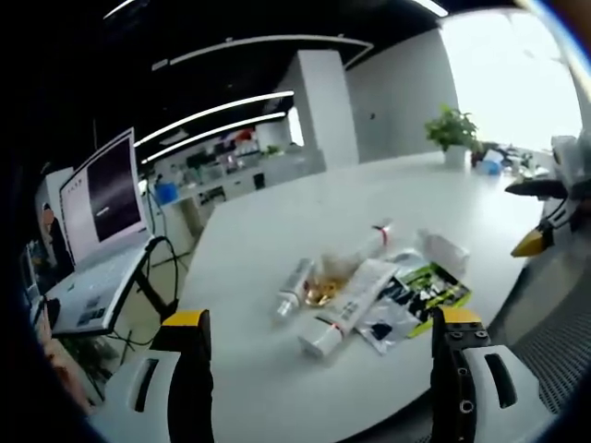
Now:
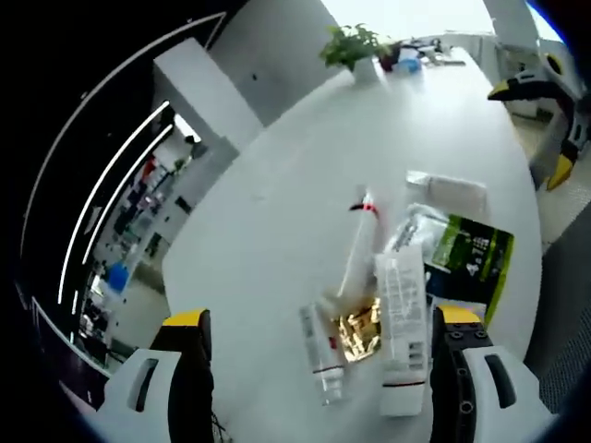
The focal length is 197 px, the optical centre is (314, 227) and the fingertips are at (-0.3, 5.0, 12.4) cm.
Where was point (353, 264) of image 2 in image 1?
[351, 251]
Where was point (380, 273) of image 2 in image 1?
[363, 265]
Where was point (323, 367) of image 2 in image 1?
[288, 290]
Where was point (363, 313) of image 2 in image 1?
[336, 283]
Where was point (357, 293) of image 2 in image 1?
[342, 271]
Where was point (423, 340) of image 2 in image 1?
[360, 305]
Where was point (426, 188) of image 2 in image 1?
[426, 238]
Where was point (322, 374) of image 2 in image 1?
[284, 294]
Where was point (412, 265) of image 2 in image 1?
[385, 269]
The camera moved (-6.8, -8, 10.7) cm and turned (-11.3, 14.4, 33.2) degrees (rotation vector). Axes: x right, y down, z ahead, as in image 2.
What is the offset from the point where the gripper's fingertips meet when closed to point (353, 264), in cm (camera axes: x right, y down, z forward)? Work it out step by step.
In image 1: (351, 251)
Lens distortion: small
Corrected for the turn = (351, 251) rotated by (11.3, -14.4, -33.2) degrees = (300, 204)
Disparity in y = 204 − 264 = -60 px
Pixels from centre = 204 − 227 = -23 px
Depth = (focal length × move down − pixels from centre × move ahead) ÷ disparity = (197 × (-8) − (-23) × 10.7) ÷ (-60) = (-1576 − (-246.1)) ÷ (-60) = -1329.9 ÷ (-60) = 22.2 cm
Right of the camera ≈ 4.5 cm
Down from the camera ≈ 4.3 cm
From the fingertips = (right, down, depth) − fingertips = (4.5, 4.3, 22.2) − (-0.3, 5.0, 12.4) = (4.8, -0.7, 9.8) cm
Is that point where the fingertips would close? no
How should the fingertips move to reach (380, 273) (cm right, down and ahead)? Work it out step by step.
In image 1: (363, 265)
Lens distortion: small
Corrected for the turn = (363, 265) rotated by (11.3, -14.4, -33.2) degrees = (316, 209)
Disparity in x = 316 − 380 = -64 px
Pixels from centre = 316 − 314 = 2 px
Depth = (focal length × move right − pixels from centre × move ahead) ÷ disparity = (197 × (-6.8) − 2 × 10.7) ÷ (-64) = (-1339.6 − 21.4) ÷ (-64) = -1361 ÷ (-64) = 21.3 cm
Right of the camera ≈ 7.7 cm
Down from the camera ≈ 5.3 cm
From the fingertips = (right, down, depth) − fingertips = (7.7, 5.3, 21.3) − (-0.3, 5.0, 12.4) = (8.0, 0.3, 8.9) cm
Is that point where the fingertips would close? no
